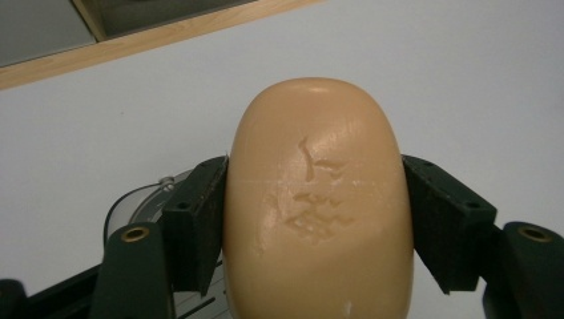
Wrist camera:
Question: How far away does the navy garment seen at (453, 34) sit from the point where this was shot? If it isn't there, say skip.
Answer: skip

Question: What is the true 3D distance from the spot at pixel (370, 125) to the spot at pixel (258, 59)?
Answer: 28 cm

